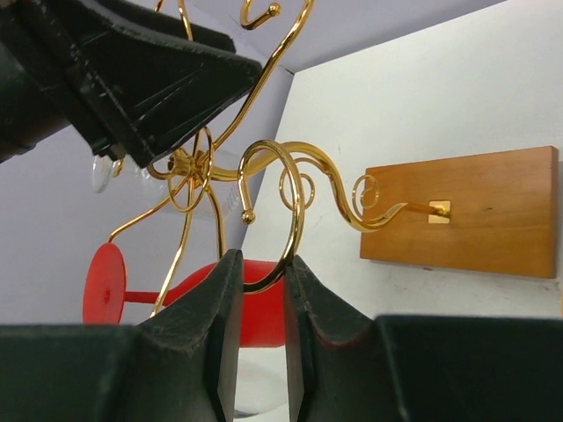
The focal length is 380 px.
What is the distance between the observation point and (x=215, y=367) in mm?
66

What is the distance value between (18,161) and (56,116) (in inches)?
16.98

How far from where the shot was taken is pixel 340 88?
0.68 m

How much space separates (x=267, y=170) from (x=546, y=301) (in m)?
0.52

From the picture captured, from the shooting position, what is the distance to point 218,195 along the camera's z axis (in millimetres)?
731

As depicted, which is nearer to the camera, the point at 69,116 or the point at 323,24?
the point at 69,116

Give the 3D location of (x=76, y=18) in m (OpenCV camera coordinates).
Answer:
(-0.086, -0.080, 0.156)

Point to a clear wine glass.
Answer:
(220, 196)

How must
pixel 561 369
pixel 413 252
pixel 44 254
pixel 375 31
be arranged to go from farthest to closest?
pixel 375 31 → pixel 44 254 → pixel 413 252 → pixel 561 369

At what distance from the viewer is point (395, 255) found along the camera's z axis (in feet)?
1.52

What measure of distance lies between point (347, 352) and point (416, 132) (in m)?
0.52

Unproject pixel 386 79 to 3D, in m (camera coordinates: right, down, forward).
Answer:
(0.163, -0.205, 0.597)

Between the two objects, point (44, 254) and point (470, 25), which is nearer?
point (470, 25)

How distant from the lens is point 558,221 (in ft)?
1.19

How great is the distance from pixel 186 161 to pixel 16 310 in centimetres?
48.1

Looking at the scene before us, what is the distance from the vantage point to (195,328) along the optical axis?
7.4 centimetres

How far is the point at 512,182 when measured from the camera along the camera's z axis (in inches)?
15.21

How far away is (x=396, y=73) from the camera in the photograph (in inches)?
23.09
